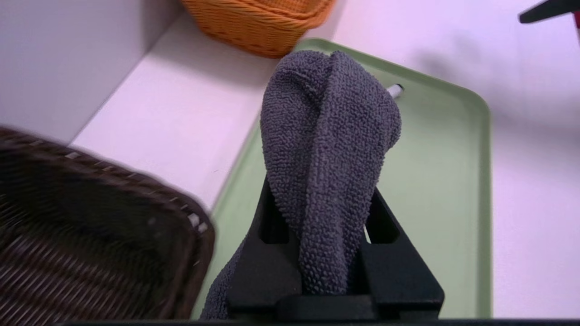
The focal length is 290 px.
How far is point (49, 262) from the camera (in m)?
0.231
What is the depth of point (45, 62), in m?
0.241
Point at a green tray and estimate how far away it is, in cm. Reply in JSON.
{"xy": [433, 182], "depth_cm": 32.5}
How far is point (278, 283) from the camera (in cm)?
7.1
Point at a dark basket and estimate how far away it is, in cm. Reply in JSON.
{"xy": [107, 236], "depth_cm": 23.9}
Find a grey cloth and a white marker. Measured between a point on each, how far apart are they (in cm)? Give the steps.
Grey cloth: pixel (331, 119), depth: about 8.4 cm
White marker: pixel (397, 87), depth: about 36.3 cm
Gap across the image: about 14.8 cm
Depth gap = 36.3 - 8.4 = 27.9 cm
Straight-line distance = sqrt(gap across the image^2 + depth gap^2) = sqrt(14.8^2 + 27.9^2) = 31.6 cm
